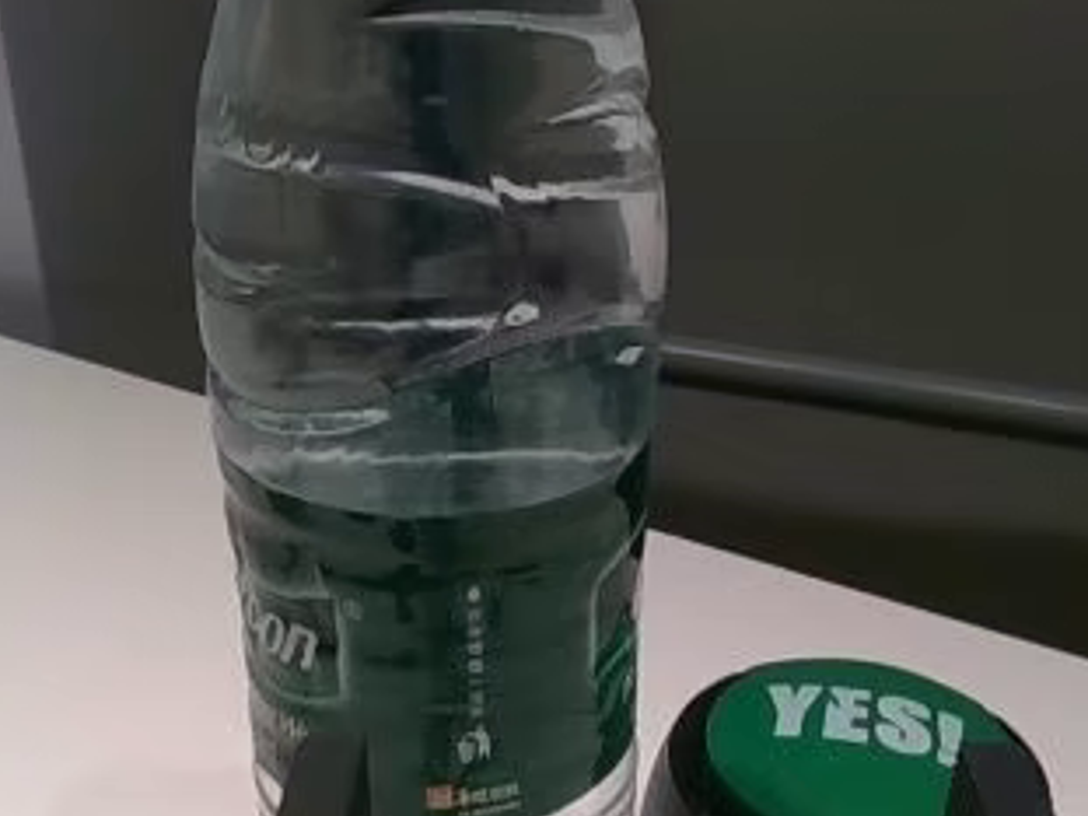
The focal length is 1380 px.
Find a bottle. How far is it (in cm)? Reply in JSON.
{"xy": [439, 418], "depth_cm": 16.1}
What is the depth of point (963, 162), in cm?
68.2
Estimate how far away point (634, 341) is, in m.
0.17
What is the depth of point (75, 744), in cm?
30.8
